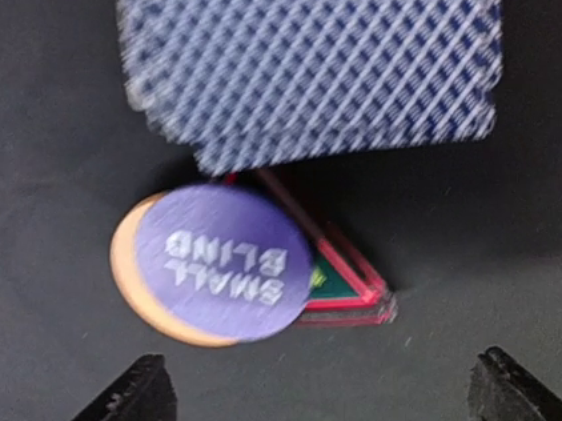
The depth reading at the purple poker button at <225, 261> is 10.6cm.
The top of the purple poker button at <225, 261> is 1.7cm above the work surface.
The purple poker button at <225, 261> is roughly 4.5cm across.
